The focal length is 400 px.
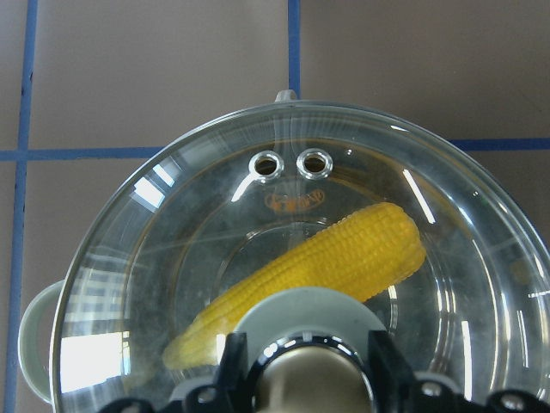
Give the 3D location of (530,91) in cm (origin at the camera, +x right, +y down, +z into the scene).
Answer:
(21.2, -9.5, 33.4)

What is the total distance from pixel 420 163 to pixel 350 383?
13.4 cm

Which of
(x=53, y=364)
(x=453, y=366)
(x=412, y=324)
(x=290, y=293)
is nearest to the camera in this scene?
(x=290, y=293)

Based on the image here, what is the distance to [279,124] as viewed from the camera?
0.227 m

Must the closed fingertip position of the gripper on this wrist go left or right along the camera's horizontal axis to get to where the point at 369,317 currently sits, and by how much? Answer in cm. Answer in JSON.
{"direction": "right", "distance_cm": 2.5}

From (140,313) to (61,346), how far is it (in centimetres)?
4.8

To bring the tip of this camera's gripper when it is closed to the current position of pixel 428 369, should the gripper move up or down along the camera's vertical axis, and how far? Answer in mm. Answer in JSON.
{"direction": "down", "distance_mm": 48}

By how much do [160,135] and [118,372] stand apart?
201mm

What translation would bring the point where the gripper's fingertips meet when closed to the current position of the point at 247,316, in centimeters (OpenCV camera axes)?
(-2.5, -1.3, 0.5)

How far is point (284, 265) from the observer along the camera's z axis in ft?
0.839

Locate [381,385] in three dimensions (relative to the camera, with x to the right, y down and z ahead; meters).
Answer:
(0.034, 0.061, 0.133)

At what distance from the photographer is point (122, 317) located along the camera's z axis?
0.754 feet

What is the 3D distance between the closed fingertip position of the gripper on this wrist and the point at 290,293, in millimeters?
25

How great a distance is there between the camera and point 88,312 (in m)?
0.214

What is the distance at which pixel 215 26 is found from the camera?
0.356 m

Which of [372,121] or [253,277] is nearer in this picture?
[372,121]

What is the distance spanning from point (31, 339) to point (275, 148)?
17.4cm

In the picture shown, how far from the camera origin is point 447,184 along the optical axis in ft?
0.727

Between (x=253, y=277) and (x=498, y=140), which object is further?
(x=498, y=140)

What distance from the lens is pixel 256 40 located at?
35.3 centimetres

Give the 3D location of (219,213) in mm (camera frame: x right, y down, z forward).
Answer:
(-40, 6, 259)

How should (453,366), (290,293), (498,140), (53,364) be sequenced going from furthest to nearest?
(498,140) > (453,366) > (53,364) > (290,293)

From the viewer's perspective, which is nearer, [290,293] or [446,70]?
[290,293]

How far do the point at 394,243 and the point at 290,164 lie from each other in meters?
0.079

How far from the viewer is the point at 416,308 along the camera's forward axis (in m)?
0.266

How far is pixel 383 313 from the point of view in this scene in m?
0.266

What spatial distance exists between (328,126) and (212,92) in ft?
0.528
